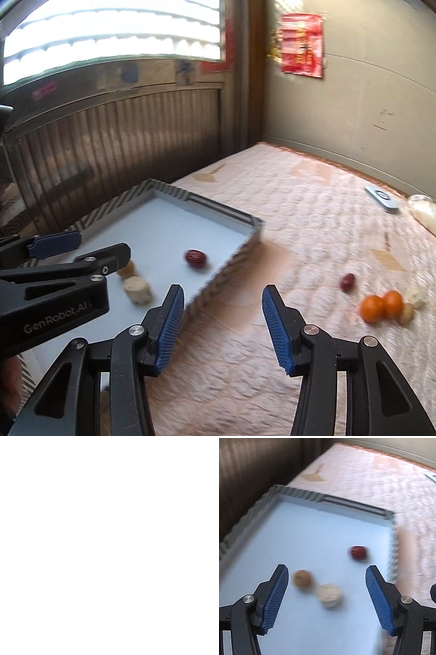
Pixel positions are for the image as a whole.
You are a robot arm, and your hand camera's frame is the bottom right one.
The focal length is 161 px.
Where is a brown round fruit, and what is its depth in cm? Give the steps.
Pixel: (304, 579)
Edge pixels: (292, 583), (313, 577)
Span in the image = √((313 − 292)² + (583 − 577)²) = 22 px
Actual span ≈ 2.5 cm
Distance from the camera = focal length × actual span ÷ span in the image = 161 × 2.5 ÷ 22 = 18.3 cm
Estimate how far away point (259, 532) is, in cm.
24.8
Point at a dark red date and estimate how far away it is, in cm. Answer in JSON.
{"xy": [359, 552], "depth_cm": 21.4}
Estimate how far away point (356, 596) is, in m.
0.187
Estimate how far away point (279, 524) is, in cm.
26.4
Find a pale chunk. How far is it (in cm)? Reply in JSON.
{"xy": [329, 594], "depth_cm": 16.7}
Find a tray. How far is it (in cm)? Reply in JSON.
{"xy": [302, 496], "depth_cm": 28.5}
